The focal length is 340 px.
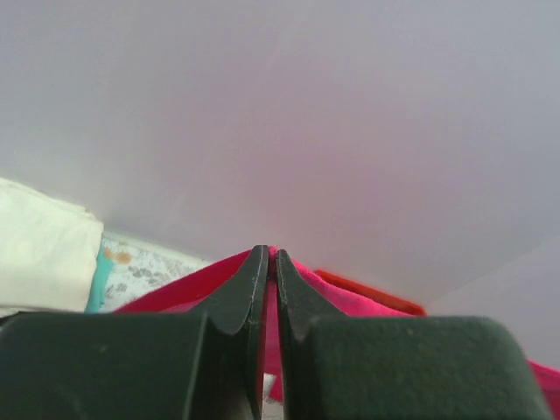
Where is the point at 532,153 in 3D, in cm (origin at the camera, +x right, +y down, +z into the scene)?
(49.6, -11.4, 64.7)

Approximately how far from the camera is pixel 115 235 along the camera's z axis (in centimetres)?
71.3

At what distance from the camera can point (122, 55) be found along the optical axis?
0.476 metres

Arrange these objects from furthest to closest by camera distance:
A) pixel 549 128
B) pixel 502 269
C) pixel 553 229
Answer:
pixel 502 269 → pixel 553 229 → pixel 549 128

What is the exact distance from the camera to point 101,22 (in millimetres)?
444

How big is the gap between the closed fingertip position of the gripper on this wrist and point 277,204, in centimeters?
56.0

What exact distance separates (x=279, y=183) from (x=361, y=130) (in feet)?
0.593

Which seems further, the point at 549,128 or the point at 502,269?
the point at 502,269

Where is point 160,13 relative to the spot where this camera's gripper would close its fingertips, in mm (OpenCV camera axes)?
(-145, -278, 293)

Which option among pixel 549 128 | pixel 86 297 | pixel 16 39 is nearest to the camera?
pixel 16 39

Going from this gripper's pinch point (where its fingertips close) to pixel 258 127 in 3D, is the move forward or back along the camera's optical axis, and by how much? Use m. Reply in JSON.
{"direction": "forward", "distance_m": 0.426}

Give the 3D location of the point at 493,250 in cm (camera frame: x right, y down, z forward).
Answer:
(56.8, 9.6, 87.3)

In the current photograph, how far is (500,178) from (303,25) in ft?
1.691

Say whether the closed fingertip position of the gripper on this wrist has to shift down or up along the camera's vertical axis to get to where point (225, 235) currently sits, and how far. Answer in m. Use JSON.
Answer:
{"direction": "down", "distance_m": 0.032}

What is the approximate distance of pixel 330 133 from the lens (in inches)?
23.36

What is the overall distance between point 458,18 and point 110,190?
634mm

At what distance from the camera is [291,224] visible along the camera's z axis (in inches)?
29.68

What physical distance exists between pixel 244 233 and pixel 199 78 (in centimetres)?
35.8

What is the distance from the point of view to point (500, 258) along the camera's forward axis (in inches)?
35.48

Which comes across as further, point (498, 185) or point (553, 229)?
point (553, 229)

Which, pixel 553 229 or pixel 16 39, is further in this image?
pixel 553 229

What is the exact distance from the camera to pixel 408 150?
627mm

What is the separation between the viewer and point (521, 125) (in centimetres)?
60.1

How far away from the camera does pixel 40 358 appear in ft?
0.103

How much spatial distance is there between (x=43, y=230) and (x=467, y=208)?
840mm

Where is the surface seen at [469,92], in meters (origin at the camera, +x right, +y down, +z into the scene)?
(0.318, -0.196, 0.550)

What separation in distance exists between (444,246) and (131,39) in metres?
0.796
